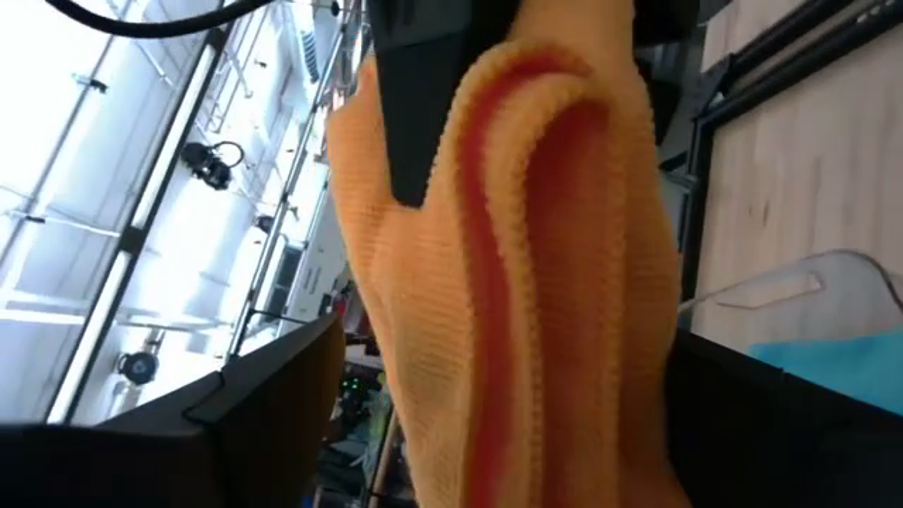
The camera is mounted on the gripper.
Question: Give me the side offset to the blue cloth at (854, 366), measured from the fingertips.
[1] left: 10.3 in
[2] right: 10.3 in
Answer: 2

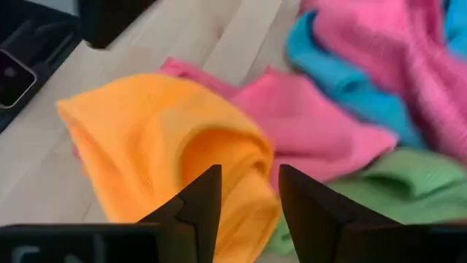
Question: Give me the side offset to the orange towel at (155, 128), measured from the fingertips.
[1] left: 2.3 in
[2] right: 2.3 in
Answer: 1

